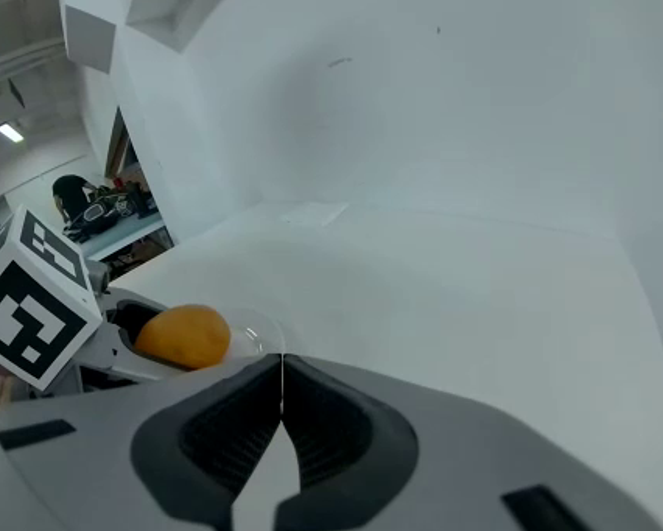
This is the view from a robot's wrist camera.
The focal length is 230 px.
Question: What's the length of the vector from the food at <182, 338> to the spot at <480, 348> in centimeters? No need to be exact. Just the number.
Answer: 26

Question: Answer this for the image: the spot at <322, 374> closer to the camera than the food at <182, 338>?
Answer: Yep

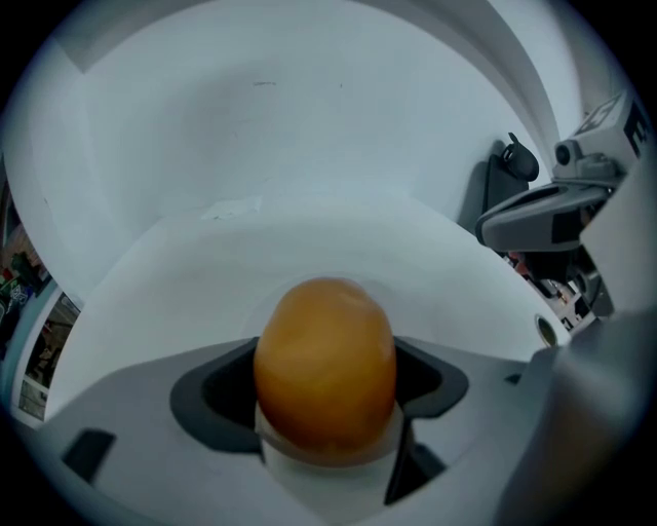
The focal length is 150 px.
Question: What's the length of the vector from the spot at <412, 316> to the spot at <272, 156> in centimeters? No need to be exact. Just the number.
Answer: 43

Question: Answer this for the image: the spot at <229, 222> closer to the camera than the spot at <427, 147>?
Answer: Yep

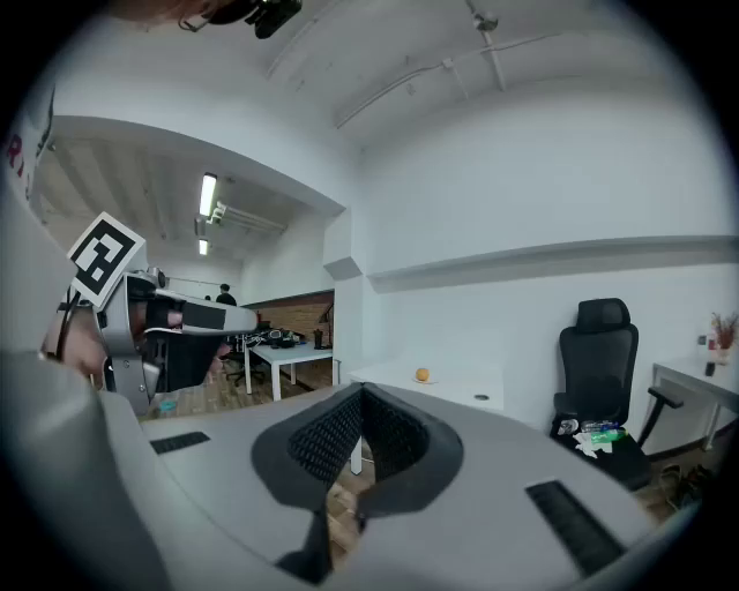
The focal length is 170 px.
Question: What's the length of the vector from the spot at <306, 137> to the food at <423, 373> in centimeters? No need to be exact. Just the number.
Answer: 218

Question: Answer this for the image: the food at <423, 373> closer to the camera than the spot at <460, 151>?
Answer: Yep

